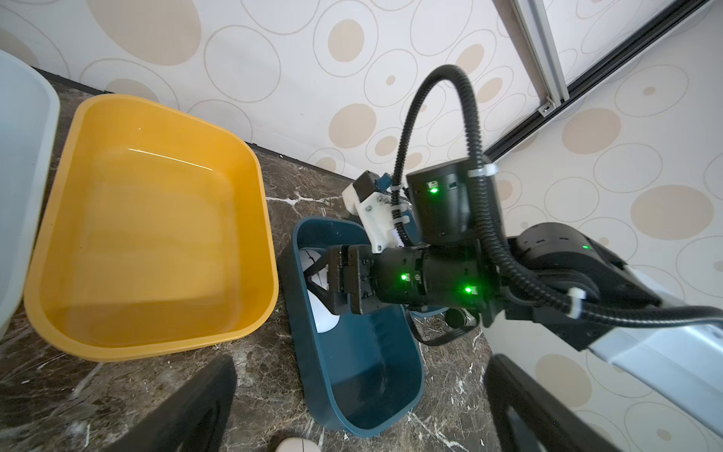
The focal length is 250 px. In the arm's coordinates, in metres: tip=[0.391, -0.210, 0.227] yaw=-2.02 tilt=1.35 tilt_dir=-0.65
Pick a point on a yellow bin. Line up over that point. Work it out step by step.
Yellow bin: pixel (151, 275)
Spot straight below the gripper: (189, 443)
Error right in the picture ≈ -0.087 m
Error up in the picture ≈ 0.112 m
Picture right, in the arm's axes = (cos(yaw), sin(yaw)) = (cos(-2.02), sin(-2.02)) = (-0.434, -0.901)
Picture up, in the arm's axes = (-sin(yaw), cos(yaw)) = (0.901, -0.434)
Move = error right × picture right + error up × picture up = -0.087 × (-0.434, -0.901) + 0.112 × (0.901, -0.434) = (0.139, 0.030) m
Target = tip + move = (0.391, -0.210) + (0.139, 0.030) = (0.530, -0.180) m
Length of the move = √(0.139² + 0.030²) = 0.142 m
Lined up before moving (within 0.02 m)? 0.142 ≥ 0.02, so no
